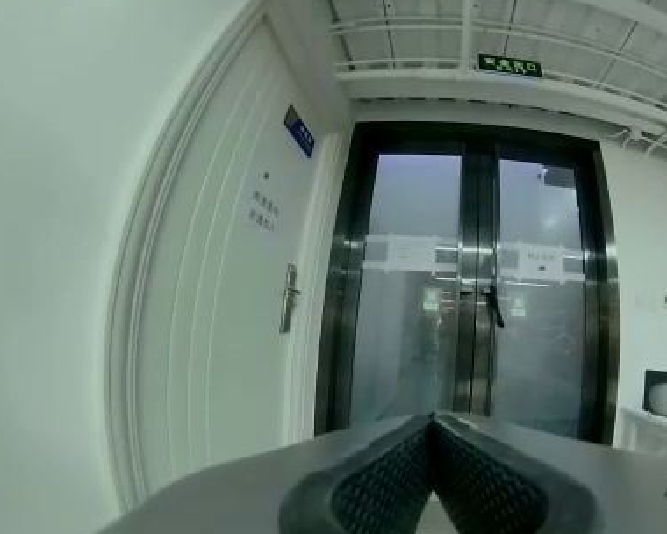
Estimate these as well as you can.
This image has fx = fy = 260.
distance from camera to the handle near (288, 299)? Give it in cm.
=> Roughly 135 centimetres
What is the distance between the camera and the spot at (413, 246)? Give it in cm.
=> Roughly 164 centimetres
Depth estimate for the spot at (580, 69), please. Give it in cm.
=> Roughly 99 centimetres
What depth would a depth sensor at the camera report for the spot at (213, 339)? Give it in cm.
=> Roughly 92 centimetres
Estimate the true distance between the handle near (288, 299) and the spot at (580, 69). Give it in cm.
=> Roughly 224 centimetres
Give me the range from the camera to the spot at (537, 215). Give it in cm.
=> Roughly 137 centimetres
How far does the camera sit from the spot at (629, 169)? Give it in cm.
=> Roughly 107 centimetres
